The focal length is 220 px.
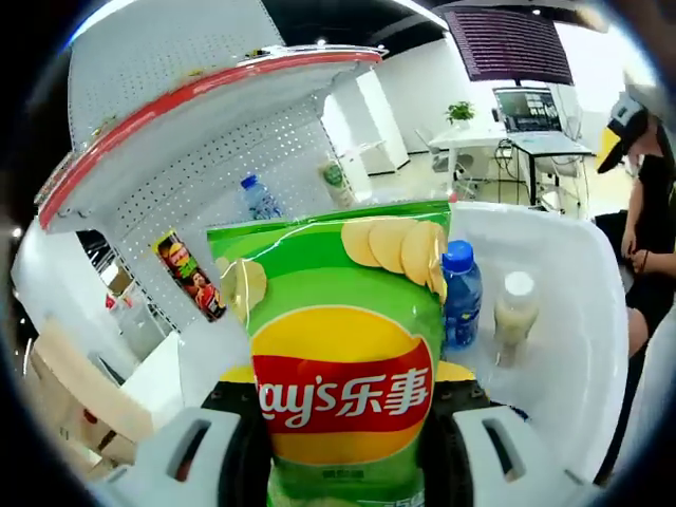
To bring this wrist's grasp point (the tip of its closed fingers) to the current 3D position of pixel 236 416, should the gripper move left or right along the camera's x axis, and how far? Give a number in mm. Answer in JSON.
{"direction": "left", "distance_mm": 34}

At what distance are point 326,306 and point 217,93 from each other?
1.047 ft

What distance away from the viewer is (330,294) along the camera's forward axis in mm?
72

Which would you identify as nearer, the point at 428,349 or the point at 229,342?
the point at 428,349

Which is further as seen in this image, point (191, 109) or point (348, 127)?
point (348, 127)

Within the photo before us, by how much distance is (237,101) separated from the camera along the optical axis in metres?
0.29

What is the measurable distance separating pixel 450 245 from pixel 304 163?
0.51 m

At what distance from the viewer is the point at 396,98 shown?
12.696ft

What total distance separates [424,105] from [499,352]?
4876 mm

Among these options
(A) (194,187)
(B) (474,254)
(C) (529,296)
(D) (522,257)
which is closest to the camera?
(C) (529,296)

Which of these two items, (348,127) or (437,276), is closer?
(437,276)

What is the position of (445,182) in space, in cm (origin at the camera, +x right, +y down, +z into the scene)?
(143.3, -107.2, 285.9)

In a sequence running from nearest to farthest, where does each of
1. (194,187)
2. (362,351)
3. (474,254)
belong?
(362,351) < (474,254) < (194,187)

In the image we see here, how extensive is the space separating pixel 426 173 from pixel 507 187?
155.8cm

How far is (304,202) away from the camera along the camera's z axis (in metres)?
0.62

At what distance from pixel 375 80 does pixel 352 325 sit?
4916mm

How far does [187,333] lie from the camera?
41.7 centimetres

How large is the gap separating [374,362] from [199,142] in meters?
0.57

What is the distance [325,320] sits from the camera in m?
0.07

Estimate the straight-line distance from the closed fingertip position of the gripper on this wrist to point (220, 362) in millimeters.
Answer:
306

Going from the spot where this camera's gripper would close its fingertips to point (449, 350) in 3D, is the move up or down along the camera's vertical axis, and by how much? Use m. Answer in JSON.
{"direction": "down", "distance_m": 0.114}

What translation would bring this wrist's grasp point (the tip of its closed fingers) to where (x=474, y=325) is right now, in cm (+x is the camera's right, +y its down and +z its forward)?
(20.2, 5.7, 16.8)

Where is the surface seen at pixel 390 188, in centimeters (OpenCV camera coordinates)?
(72.1, -110.2, 344.6)

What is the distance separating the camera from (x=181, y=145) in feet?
1.04

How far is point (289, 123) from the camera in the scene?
55.3 cm

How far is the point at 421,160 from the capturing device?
165.54 inches

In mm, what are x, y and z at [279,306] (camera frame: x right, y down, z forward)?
(-22, 17, 70)
